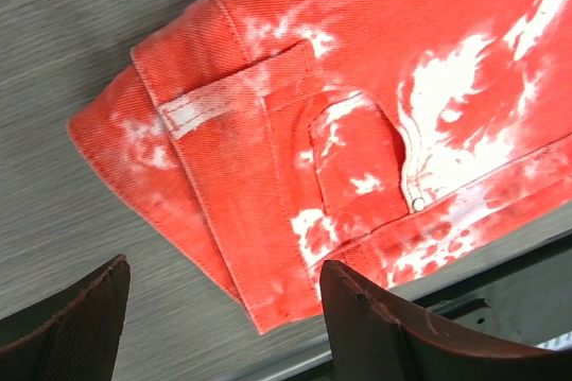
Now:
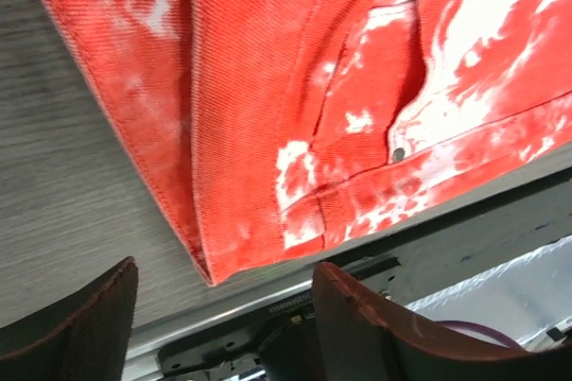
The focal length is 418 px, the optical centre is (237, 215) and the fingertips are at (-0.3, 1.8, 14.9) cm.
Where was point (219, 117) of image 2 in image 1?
[224, 207]
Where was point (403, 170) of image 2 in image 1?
[428, 216]
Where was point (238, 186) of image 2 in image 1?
[261, 252]
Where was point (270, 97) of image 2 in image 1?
[262, 185]
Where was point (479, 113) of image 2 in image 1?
[501, 151]
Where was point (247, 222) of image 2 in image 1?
[279, 279]
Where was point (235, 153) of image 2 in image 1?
[248, 229]
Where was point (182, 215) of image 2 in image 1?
[226, 279]
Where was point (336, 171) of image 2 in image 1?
[357, 227]
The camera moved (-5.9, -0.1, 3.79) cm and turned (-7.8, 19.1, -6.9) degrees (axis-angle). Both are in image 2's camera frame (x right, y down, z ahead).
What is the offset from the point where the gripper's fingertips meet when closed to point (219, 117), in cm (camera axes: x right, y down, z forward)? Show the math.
Match in image 1: (224, 207)
Lens distortion: small
With the camera's turn undone = (224, 207) rotated by (7.8, -19.1, 6.9) degrees = (81, 136)
Parallax in x = 81 - 219 = -138 px
Pixels from centre = 81 - 237 = -156 px
Depth = (focal length * move right - pixels from centre * move ahead) / parallax = (418 * (-5.9) - (-156) * 3.79) / (-138) = (-2466.2 - (-591.24)) / (-138) = -1874.96 / (-138) = 13.6 cm
Right of the camera = (x - centre x) * depth / focal length = (219 - 237) * 13.6 / 418 = -0.6 cm
Down from the camera = (y - centre y) * depth / focal length = (117 - 215) * 13.6 / 418 = -3.2 cm
Offset = (right, down, depth) - fingertips = (-0.6, -3.2, 13.6) - (-0.3, 1.8, 14.9) = (-0.3, -5.0, -1.3) cm
Between the fingers? no
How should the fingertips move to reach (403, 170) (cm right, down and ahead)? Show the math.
Match in image 1: (428, 216)
Lens distortion: small
With the camera's turn undone = (428, 216) rotated by (7.8, -19.1, 6.9) degrees = (280, 174)
Parallax in x = 280 - 403 = -123 px
Pixels from centre = 280 - 237 = 43 px
Depth = (focal length * move right - pixels from centre * move ahead) / parallax = (418 * (-5.9) - 43 * 3.79) / (-123) = (-2466.2 - 162.97) / (-123) = -2629.17 / (-123) = 21.4 cm
Right of the camera = (x - centre x) * depth / focal length = (403 - 237) * 21.4 / 418 = 8.5 cm
Down from the camera = (y - centre y) * depth / focal length = (170 - 215) * 21.4 / 418 = -2.3 cm
Offset = (right, down, depth) - fingertips = (8.5, -2.3, 21.4) - (-0.3, 1.8, 14.9) = (8.8, -4.1, 6.5) cm
Between the fingers? no
